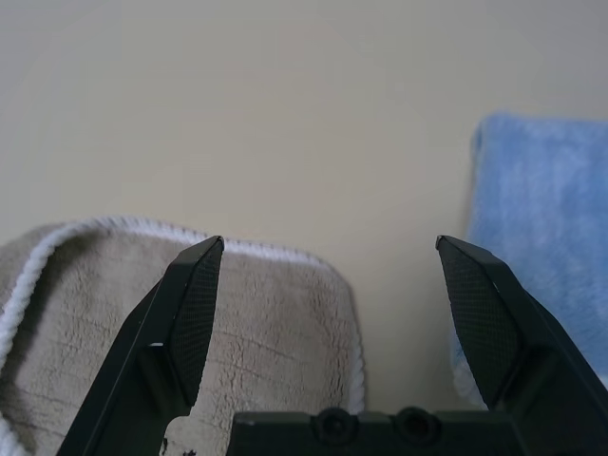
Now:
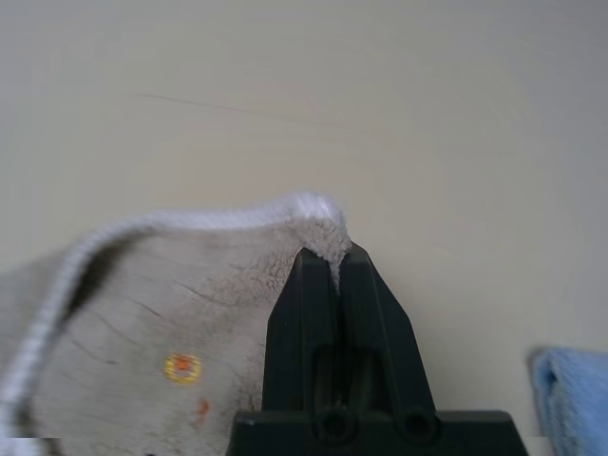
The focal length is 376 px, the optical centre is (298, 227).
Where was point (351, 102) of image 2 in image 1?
out of view
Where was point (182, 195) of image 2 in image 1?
[167, 30]
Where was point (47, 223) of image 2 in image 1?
[61, 53]
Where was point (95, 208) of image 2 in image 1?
[97, 41]
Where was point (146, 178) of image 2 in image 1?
[137, 18]
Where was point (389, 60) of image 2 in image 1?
out of view
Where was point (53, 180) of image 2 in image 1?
[63, 22]
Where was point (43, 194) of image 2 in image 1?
[56, 32]
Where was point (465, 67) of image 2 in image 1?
out of view
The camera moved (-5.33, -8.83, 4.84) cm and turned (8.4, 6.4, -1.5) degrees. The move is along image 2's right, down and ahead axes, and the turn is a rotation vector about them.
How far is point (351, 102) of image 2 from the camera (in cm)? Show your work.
Same point in image 1: out of view, so can't triangulate
Estimated depth ≈ 29.2 cm
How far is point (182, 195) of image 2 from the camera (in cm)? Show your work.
Same point in image 1: (167, 30)
Lens distortion: small
Corrected for the turn = (167, 30) rotated by (-8.4, -6.4, 1.5) degrees = (133, 85)
Shift in y = 85 − 195 = -110 px
Pixels from centre = 85 − 227 = -142 px
Depth = (focal length × move down − pixels from centre × move ahead) / shift = (376 × (-8.83) − (-142) × 4.84) / (-110) = (-3320.08 − (-687.28)) / (-110) = -2632.8 / (-110) = 23.9 cm
